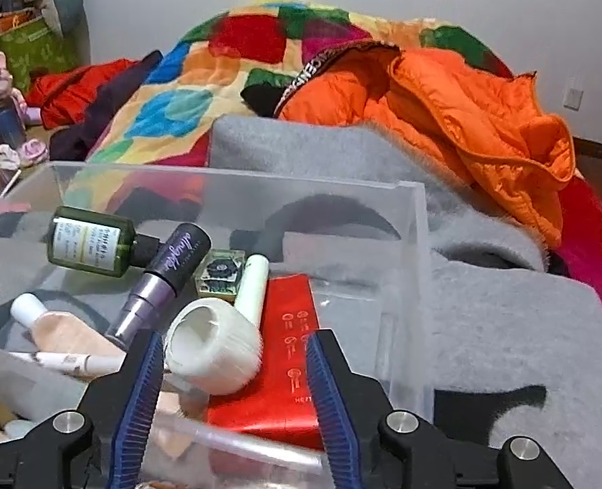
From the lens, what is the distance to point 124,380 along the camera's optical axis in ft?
0.292

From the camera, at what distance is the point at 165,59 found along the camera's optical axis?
0.758 meters

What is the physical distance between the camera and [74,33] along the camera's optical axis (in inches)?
62.49

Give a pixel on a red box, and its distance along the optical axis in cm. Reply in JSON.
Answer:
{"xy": [282, 352], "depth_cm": 20.6}

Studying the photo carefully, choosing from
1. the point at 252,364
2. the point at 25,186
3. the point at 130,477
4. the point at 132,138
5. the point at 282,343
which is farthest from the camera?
the point at 132,138

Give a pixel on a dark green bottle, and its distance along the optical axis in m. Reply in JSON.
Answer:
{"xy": [92, 242], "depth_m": 0.245}

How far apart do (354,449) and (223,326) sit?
104 mm

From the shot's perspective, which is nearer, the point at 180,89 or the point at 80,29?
the point at 180,89

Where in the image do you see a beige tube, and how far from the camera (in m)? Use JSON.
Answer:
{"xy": [61, 327], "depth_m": 0.211}

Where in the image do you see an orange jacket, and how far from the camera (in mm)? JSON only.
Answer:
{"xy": [464, 126], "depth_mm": 411}

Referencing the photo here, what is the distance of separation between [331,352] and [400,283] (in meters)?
0.143

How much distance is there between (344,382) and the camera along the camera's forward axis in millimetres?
96

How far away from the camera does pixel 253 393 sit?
0.586ft

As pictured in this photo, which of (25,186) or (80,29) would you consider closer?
(25,186)

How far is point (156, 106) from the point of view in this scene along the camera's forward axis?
2.188ft

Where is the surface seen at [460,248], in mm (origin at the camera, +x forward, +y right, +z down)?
(390, 156, 4)

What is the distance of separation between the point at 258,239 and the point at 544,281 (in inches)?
8.21

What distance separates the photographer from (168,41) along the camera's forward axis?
5.383ft

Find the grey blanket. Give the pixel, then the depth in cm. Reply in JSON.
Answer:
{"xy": [554, 399], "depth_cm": 19.2}

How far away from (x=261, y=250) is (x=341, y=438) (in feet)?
0.645

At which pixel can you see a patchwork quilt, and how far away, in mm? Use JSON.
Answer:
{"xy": [238, 57], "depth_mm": 737}

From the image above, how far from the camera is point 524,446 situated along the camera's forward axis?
0.235 ft

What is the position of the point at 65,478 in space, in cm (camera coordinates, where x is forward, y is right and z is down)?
(5.7, -3.9, 4.2)
